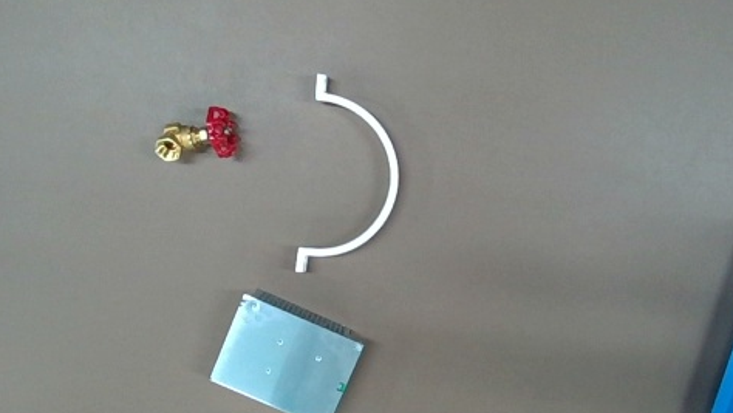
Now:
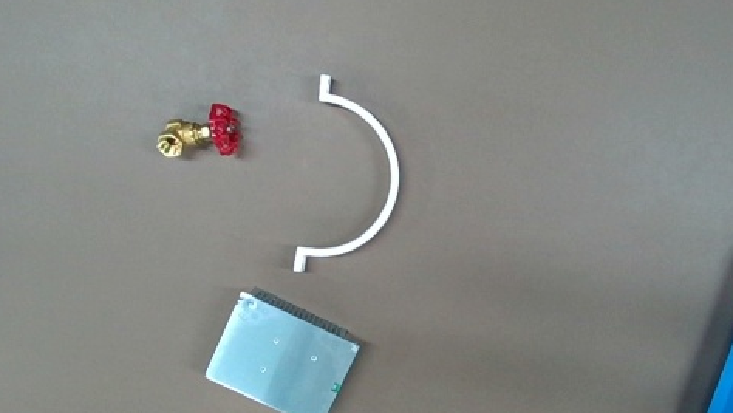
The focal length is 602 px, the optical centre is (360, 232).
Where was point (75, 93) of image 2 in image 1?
[71, 100]
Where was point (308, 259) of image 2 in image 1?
[310, 259]
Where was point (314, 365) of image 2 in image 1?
[319, 366]
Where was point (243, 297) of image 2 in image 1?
[246, 299]
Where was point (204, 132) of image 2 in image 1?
[202, 135]
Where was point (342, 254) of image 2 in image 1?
[343, 253]
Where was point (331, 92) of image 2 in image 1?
[328, 91]
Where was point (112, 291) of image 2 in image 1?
[115, 297]
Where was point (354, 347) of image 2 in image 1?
[359, 346]
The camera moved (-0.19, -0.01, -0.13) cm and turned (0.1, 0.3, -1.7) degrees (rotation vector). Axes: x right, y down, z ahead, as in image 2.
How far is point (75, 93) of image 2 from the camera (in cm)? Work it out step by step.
Same point in image 1: (71, 100)
Lens distortion: small
With the camera's turn undone = (71, 100) rotated by (-0.1, -0.3, 1.7) degrees = (71, 92)
Shift in x = 71 − 75 = -4 px, too small to triangulate
Depth by eye ≈ 61.2 cm
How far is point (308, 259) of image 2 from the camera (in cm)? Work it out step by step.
Same point in image 1: (310, 259)
Lens distortion: small
With the camera's turn undone = (310, 259) rotated by (-0.1, -0.3, 1.7) degrees = (306, 259)
Shift in x = 306 − 308 = -2 px, too small to triangulate
Depth by eye ≈ 62.6 cm
